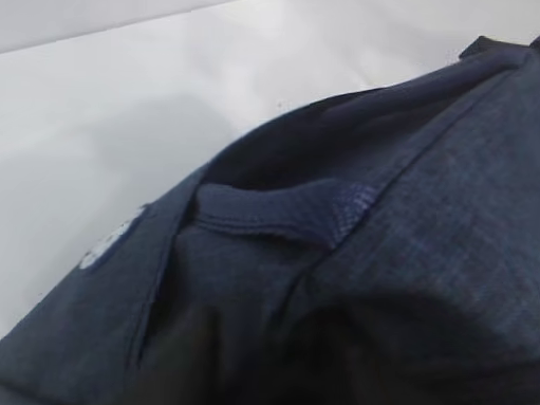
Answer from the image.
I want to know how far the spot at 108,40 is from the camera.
about 38.8 centimetres

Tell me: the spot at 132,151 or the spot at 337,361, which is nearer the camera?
the spot at 337,361

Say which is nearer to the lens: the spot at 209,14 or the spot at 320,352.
the spot at 320,352

